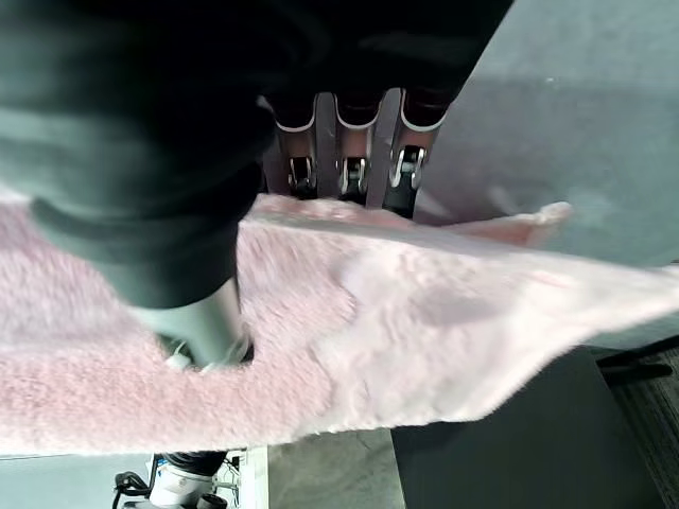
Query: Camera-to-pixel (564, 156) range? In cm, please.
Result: approximately 18.2 centimeters
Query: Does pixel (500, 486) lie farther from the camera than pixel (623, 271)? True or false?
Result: true
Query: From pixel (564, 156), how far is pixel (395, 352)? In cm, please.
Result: approximately 14.2 centimeters
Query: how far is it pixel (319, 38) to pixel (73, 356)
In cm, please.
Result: approximately 14.6 centimeters
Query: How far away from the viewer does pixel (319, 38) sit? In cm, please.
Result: approximately 6.8 centimeters
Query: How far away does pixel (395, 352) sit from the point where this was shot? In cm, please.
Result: approximately 16.5 centimeters
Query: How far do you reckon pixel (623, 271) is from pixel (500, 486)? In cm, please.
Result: approximately 35.1 centimeters
